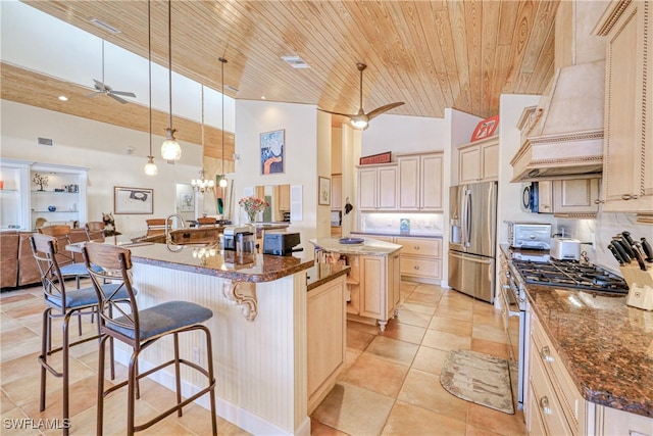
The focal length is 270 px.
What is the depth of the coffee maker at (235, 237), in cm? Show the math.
Endpoints: (221, 239), (254, 239)
Physical size ≈ 22.8 cm
Size in pixels = 254 − 221 = 33 px
Distance from the camera = focal length × physical size / size in pixels = 270 × 22.8 / 33 = 186.5 cm
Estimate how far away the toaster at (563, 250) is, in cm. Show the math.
Endpoints: (550, 249), (580, 249)
Physical size ≈ 27.3 cm
Size in pixels = 580 − 550 = 30 px
Distance from the camera = focal length × physical size / size in pixels = 270 × 27.3 / 30 = 245.7 cm
